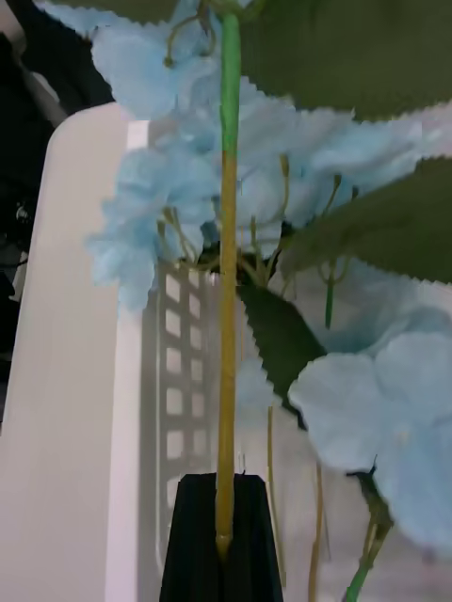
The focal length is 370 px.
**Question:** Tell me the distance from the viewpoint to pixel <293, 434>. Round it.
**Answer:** About 27 cm.

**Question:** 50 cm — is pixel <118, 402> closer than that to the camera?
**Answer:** yes

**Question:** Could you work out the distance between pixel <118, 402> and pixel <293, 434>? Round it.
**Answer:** Close to 14 cm.

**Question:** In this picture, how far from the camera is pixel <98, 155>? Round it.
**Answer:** The depth is 43 cm.

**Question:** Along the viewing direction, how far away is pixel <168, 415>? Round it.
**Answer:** 22 cm or so.

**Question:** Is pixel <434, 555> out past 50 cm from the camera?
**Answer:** no

